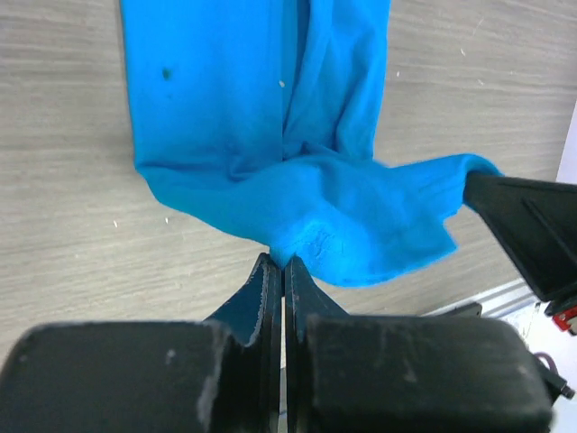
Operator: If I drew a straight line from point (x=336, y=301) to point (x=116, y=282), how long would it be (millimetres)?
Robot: ~218 mm
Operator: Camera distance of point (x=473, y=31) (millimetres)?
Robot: ~368 mm
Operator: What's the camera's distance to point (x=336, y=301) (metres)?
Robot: ~0.377 m
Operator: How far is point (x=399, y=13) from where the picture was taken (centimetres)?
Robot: ~31.5 cm
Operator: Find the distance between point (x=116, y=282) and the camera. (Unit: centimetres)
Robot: ~25.5 cm
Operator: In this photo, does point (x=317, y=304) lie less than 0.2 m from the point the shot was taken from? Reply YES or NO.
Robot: YES
